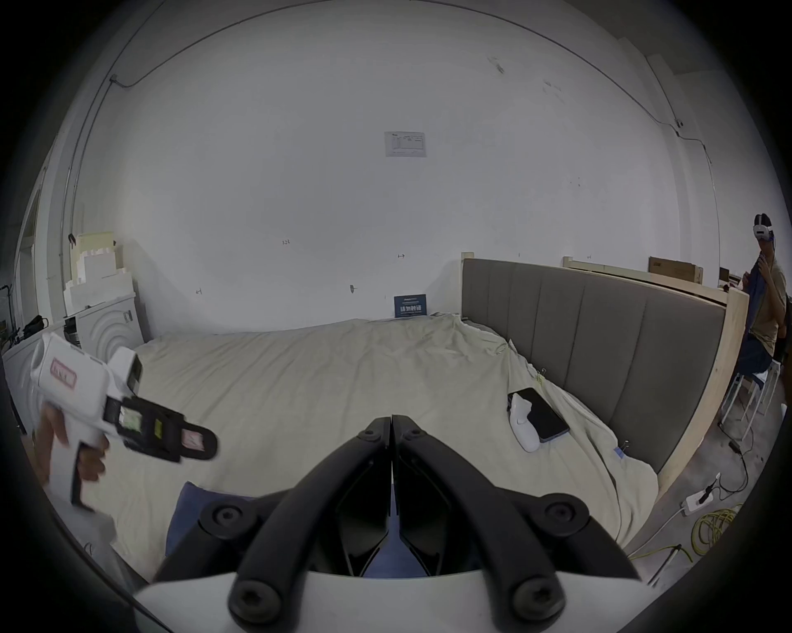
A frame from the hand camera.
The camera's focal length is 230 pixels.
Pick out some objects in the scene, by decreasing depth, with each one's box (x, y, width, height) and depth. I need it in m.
- dark blue sign: [394, 294, 33, 24]; 1.273 m
- white paper notice: [385, 131, 42, 26]; 1.035 m
- black tablet: [516, 387, 53, 56]; 0.381 m
- white game controller: [509, 393, 31, 59]; 0.368 m

